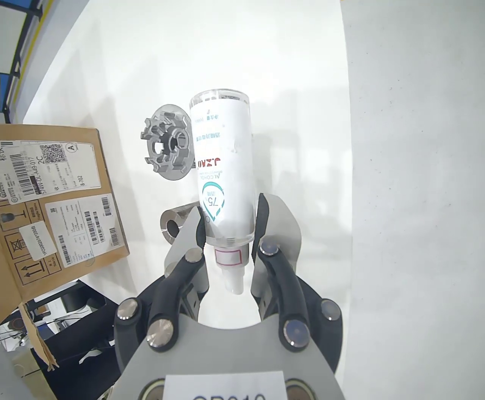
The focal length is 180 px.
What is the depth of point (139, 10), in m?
0.194
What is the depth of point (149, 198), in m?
0.266
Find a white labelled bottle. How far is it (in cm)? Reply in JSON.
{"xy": [219, 113], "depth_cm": 8.9}
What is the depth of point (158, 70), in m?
0.199
